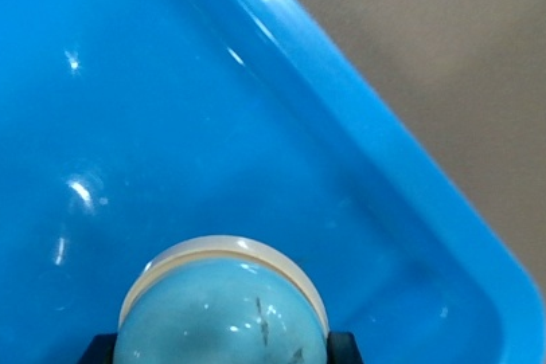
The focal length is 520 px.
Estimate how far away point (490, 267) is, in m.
0.17
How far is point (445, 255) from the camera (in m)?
0.17
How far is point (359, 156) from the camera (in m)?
0.17
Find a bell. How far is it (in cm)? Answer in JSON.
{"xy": [221, 360], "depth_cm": 12.1}
